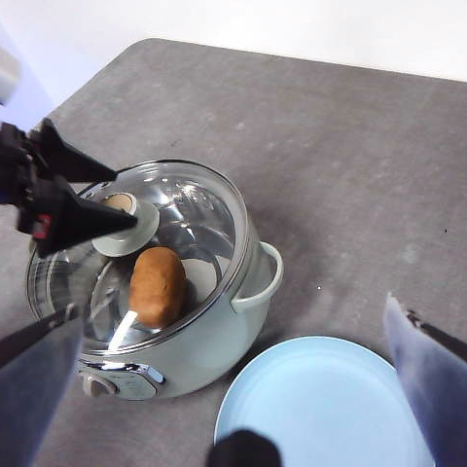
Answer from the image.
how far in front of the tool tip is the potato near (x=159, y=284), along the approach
29.7 cm
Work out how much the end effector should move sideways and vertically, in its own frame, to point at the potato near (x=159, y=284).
left: 8.2 cm, then down: 14.7 cm
